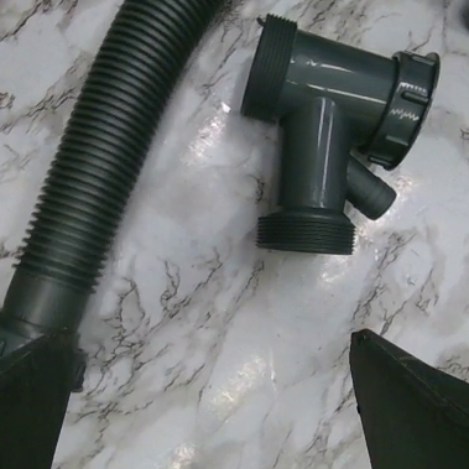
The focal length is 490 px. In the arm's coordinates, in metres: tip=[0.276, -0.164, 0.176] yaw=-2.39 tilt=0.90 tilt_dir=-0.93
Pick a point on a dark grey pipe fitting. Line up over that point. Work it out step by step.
Dark grey pipe fitting: at (337, 98)
Where the gripper would land: (187, 315)
Offset right in the picture ~ 0.079 m
Offset up in the picture ~ 0.119 m
Picture right, in the arm's axes = (cos(yaw), sin(yaw)) = (cos(-2.39), sin(-2.39)) = (-0.731, -0.683)
Picture up, in the arm's axes = (-sin(yaw), cos(yaw)) = (0.683, -0.731)
Move = offset right * picture right + offset up * picture up = 0.079 * (-0.731, -0.683) + 0.119 * (0.683, -0.731) = (0.024, -0.141) m
Target = tip + move = (0.276, -0.164) + (0.024, -0.141) = (0.300, -0.305) m
Distance to move = sqrt(0.024**2 + (-0.141)**2) = 0.143 m
Lined up already (within 0.02 m)? 0.143 >= 0.02, so no
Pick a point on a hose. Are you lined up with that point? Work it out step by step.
Hose: at (163, 17)
Where the gripper would land: (187, 315)
Offset right in the picture ~ -0.015 m
Offset up in the picture ~ 0.162 m
Picture right, in the arm's axes = (cos(yaw), sin(yaw)) = (cos(-2.39), sin(-2.39)) = (-0.731, -0.683)
Picture up, in the arm's axes = (-sin(yaw), cos(yaw)) = (0.683, -0.731)
Move = offset right * picture right + offset up * picture up = -0.015 * (-0.731, -0.683) + 0.162 * (0.683, -0.731) = (0.122, -0.108) m
Target = tip + move = (0.276, -0.164) + (0.122, -0.108) = (0.398, -0.272) m
Distance to move = sqrt(0.122**2 + (-0.108)**2) = 0.163 m
Lined up (within 0.02 m)? 0.163 >= 0.02, so no
